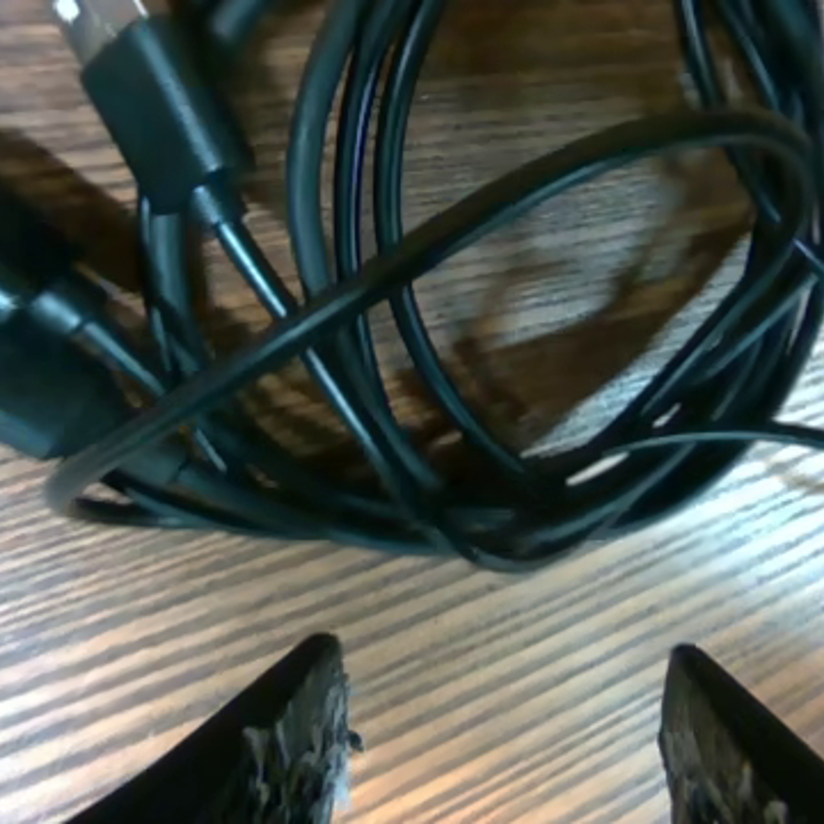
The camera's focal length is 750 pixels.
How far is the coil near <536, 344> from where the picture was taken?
13.1 centimetres.

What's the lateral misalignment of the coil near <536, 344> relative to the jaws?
Right: 0.5 centimetres.

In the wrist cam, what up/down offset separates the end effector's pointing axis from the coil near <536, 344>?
Up: 2.6 centimetres.

